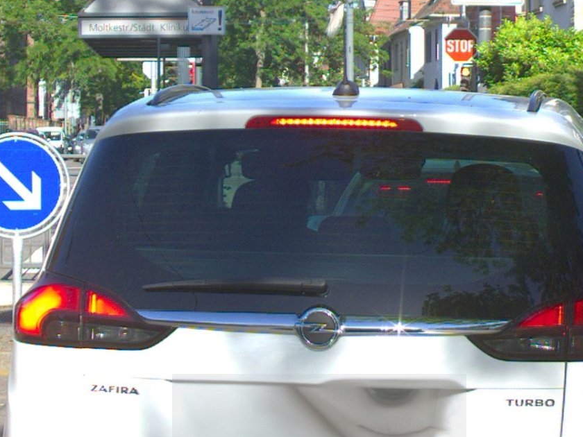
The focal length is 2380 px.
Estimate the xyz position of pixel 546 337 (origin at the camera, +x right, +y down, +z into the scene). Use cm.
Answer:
(62, 29, 579)

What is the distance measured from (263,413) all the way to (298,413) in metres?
0.08

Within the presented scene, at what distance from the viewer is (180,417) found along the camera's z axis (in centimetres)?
589

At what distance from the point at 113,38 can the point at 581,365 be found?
1071 inches

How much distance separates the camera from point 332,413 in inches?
231

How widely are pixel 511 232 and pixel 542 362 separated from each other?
32cm

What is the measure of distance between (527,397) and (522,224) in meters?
0.43

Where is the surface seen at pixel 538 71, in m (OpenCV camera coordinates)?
(6.04, -3.59, 58.22)

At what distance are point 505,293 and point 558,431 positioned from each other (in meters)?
0.36

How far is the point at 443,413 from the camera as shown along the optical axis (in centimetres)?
583

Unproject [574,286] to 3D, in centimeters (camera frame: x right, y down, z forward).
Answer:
(70, 17, 590)

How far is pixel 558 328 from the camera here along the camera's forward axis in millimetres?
5820

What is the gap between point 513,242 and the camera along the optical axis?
5.86 meters

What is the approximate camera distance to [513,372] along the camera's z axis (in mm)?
5913

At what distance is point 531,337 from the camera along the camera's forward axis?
19.3 feet

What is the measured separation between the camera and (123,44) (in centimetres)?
3556

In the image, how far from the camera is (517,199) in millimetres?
5993
